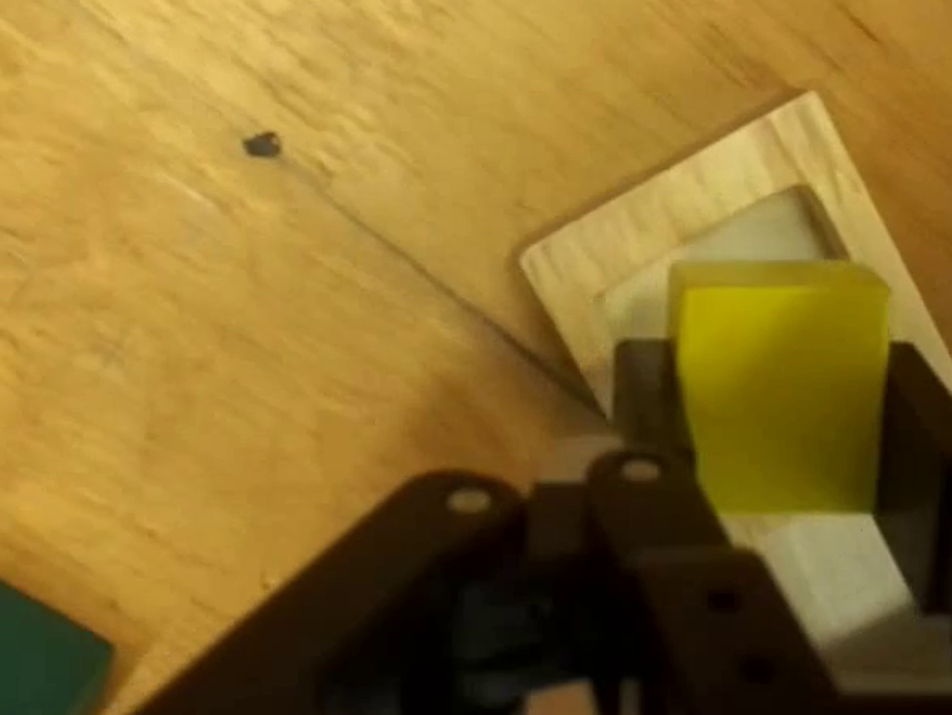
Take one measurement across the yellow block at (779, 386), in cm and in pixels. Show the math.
Real span ≈ 2.7 cm
Endpoints: (681, 386), (883, 386)
Apparent span = 883 - 681 = 202 px
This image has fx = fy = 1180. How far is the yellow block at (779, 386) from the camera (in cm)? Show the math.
Distance from the camera = focal length * real span / apparent span = 1180 * 2.7 / 202 = 15.8 cm
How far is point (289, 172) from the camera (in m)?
0.191
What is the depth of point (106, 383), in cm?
19.5
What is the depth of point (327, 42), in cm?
18.8
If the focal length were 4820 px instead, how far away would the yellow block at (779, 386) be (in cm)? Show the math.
Distance from the camera = focal length * real span / apparent span = 4820 * 2.7 / 202 = 64.4 cm
